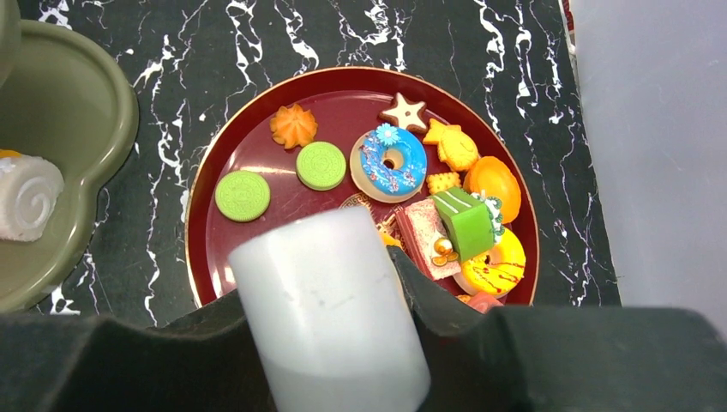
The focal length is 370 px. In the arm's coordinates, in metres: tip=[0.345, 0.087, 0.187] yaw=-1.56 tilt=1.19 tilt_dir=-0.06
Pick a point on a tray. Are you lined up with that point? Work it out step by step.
Tray: at (346, 93)
Where the gripper would land if it went straight down: (344, 253)
Offset right in the image ≈ 0.023 m
Offset up in the image ≈ 0.189 m
Image right, in the arm's axes = (cos(yaw), sin(yaw)) = (cos(-1.56), sin(-1.56)) = (0.011, -1.000)
Image up, in the arm's axes = (-sin(yaw), cos(yaw)) = (1.000, 0.011)
Move = offset right × image right + offset up × image up = 0.023 × (0.011, -1.000) + 0.189 × (1.000, 0.011) = (0.189, -0.021) m
Target = tip + move = (0.345, 0.087) + (0.189, -0.021) = (0.534, 0.066) m
Distance to move = √(0.189² + (-0.021)²) = 0.190 m
Lined up (within 0.02 m)? 0.190 ≥ 0.02, so no
